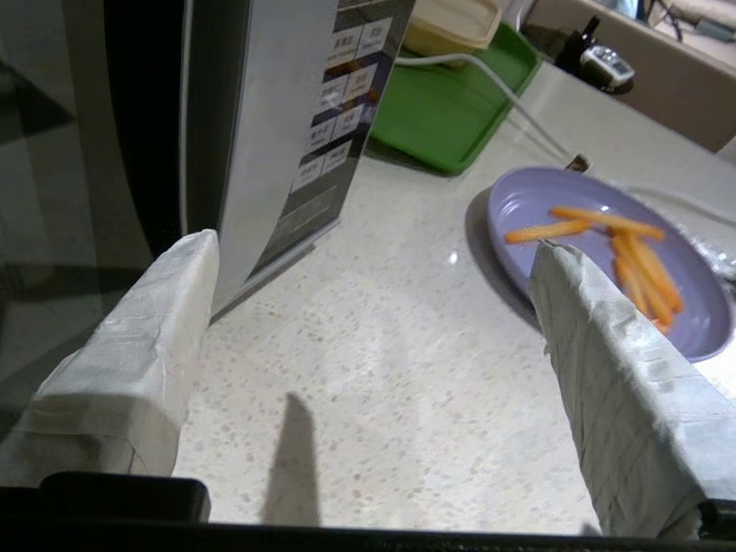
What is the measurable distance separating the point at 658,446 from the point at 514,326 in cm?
26.1

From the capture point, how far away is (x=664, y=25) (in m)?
1.557

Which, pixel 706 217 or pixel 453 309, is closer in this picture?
pixel 453 309

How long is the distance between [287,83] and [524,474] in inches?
8.82

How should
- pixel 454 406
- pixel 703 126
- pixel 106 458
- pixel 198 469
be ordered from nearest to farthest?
pixel 106 458
pixel 198 469
pixel 454 406
pixel 703 126

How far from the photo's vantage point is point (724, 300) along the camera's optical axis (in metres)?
0.388

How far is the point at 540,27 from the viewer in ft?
4.149

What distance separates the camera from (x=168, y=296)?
0.314 ft

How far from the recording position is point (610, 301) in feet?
0.340

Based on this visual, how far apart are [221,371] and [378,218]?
0.564ft

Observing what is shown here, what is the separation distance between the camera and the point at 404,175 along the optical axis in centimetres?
40.9

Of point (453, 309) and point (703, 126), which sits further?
point (703, 126)

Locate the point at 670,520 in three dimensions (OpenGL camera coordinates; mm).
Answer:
(44, -36, -75)

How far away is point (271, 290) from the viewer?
294 millimetres

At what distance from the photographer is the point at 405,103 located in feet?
1.530

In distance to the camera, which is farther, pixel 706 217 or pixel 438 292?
pixel 706 217

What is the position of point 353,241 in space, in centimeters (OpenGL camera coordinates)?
(-1.1, 2.4, -34.5)

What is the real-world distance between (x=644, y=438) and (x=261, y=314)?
223 mm

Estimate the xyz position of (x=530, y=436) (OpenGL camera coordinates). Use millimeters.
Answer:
(89, -88, -279)

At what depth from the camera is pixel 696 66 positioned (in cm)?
123.3

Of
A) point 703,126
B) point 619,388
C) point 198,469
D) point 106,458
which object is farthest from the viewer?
point 703,126

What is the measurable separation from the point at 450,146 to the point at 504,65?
0.640ft

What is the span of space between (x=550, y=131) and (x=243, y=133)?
1.495 feet
